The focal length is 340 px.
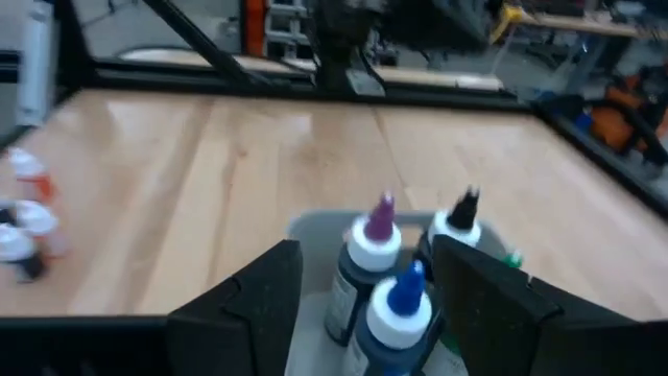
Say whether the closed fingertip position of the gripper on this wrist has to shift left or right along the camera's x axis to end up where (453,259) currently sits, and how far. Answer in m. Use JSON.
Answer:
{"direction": "right", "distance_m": 0.021}

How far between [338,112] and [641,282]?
39.9 cm

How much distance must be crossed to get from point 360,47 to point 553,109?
35.5 centimetres

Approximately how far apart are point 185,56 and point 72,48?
0.155 meters

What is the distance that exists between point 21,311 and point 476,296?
287 millimetres

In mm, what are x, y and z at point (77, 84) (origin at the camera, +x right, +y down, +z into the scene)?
(-352, -145, 461)

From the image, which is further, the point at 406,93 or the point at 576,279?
the point at 406,93

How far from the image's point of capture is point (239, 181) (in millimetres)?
358

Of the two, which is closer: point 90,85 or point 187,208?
point 187,208

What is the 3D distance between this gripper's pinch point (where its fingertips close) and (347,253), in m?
0.083

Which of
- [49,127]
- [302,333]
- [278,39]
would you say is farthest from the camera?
[278,39]

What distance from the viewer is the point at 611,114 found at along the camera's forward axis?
2311 millimetres

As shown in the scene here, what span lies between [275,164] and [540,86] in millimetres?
3279

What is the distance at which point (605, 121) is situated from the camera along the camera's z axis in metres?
2.344

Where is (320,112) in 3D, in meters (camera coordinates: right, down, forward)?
(-0.022, -0.116, 0.507)

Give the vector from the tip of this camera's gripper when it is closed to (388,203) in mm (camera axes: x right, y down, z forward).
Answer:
(15, -12, 56)

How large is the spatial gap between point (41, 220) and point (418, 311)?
26.5 centimetres

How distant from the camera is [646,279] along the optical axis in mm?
317

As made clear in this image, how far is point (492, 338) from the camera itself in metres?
0.074

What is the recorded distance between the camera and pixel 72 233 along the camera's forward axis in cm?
27.9

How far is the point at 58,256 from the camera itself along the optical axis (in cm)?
25.9

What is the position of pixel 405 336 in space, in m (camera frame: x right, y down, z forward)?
(0.030, 0.062, 0.145)

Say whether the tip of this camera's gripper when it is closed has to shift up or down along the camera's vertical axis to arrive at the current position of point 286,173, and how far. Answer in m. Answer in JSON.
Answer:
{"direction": "up", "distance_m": 0.037}

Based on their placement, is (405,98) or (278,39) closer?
(405,98)

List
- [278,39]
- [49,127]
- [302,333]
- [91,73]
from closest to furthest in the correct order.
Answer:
[302,333]
[49,127]
[91,73]
[278,39]

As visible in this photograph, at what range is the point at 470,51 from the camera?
27.4 cm

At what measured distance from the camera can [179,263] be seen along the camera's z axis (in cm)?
26.9
